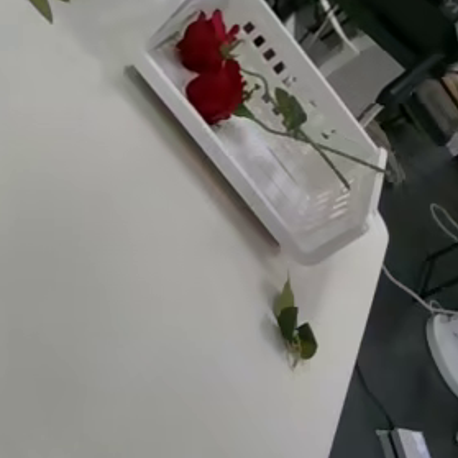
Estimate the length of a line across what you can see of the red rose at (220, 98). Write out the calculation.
Physical span ≈ 6.0 cm
Opposite edges: (208, 73), (230, 116)
Span in pixels = √((230 - 208)² + (116 - 73)²) = 48 px
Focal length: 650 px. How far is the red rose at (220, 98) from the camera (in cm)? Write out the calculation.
Distance = focal length · physical span / span in pixels = 650 · 6.0 / 48 = 81.2 cm
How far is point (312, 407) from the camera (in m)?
0.707
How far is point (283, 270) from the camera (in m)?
0.813
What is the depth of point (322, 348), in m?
0.787
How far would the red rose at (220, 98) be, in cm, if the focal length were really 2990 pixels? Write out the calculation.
Distance = focal length · physical span / span in pixels = 2990 · 6.0 / 48 = 373.8 cm
